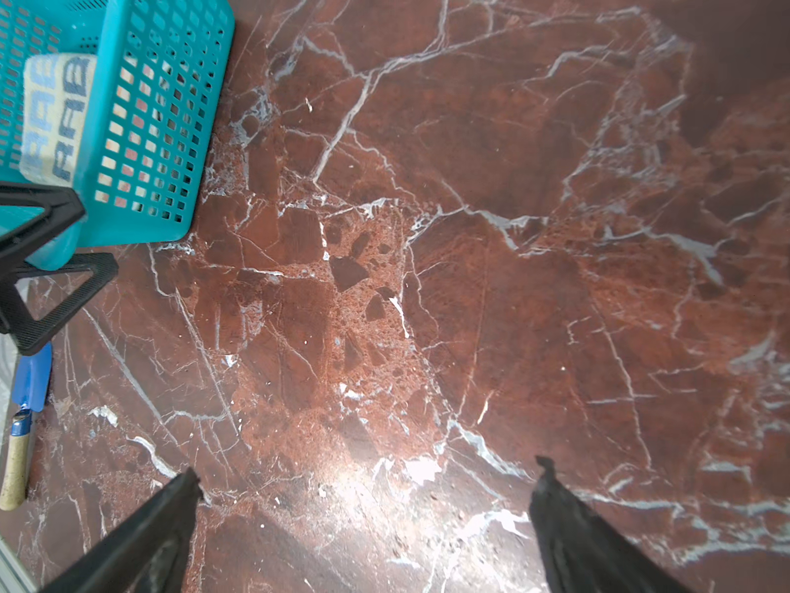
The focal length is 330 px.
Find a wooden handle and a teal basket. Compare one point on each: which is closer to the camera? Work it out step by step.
Wooden handle: pixel (14, 478), depth ≈ 40.6 cm
Teal basket: pixel (159, 44), depth ≈ 22.7 cm
Compare the depths: 22.7 < 40.6
Answer: teal basket
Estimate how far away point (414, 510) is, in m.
0.210
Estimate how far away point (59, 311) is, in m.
0.240
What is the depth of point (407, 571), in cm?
21.0
